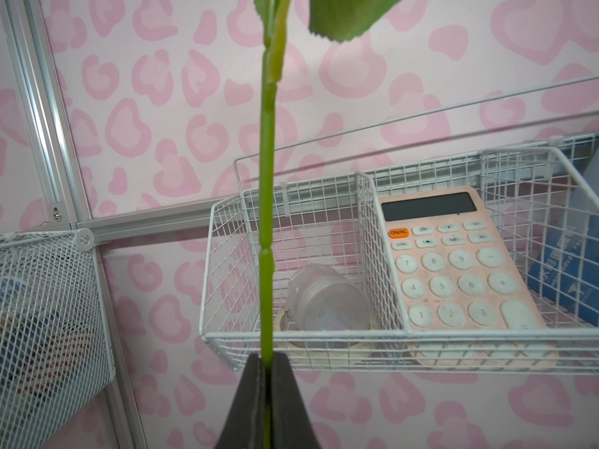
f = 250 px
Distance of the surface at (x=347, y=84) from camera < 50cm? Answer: yes
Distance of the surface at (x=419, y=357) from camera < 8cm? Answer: no
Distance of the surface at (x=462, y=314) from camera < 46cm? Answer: yes
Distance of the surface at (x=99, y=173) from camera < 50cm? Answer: yes
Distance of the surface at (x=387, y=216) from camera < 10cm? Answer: no
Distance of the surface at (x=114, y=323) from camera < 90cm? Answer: yes
